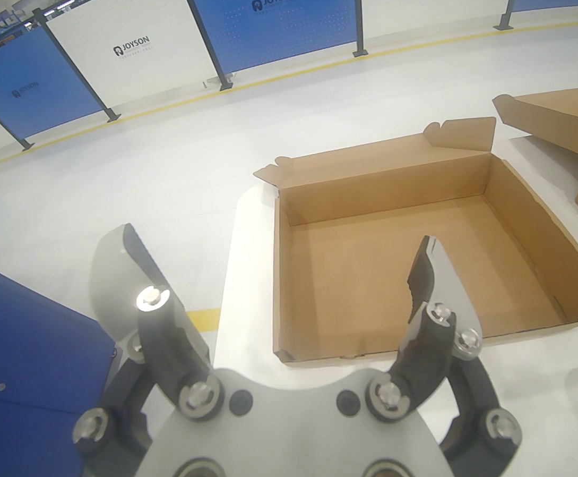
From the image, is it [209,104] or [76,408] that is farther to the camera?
[209,104]

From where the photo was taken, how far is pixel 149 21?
2299 mm

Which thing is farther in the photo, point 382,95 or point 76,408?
point 382,95

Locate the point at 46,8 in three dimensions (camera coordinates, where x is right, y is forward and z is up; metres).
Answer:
(-2.432, 2.174, 2.271)

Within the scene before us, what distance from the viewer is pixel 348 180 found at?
37.0cm

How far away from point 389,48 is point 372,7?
1.468ft

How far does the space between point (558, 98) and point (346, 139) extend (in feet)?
4.597

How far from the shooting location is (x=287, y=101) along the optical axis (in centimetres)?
226.8

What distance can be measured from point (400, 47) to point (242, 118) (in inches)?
72.58

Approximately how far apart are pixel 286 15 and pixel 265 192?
8.839 ft

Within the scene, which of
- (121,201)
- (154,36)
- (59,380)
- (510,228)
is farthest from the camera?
(154,36)

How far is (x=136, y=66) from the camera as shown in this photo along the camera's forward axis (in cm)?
264.8

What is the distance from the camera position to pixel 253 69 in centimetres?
281.2

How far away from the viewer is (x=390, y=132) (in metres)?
1.668

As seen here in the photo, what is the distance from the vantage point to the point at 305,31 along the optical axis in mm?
2365

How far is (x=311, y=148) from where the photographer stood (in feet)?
5.795

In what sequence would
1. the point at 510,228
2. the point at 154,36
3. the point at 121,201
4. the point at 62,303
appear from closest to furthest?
the point at 510,228, the point at 62,303, the point at 121,201, the point at 154,36

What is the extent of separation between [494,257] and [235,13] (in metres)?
2.992

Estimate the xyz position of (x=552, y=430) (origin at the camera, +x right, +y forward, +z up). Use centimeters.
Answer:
(24.2, 20.7, -17.9)

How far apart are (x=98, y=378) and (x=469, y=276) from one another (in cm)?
134.8

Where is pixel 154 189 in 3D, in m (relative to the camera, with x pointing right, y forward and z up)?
(-1.039, 1.949, 0.378)

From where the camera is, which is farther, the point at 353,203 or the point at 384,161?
the point at 384,161

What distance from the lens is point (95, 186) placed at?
2.185 metres
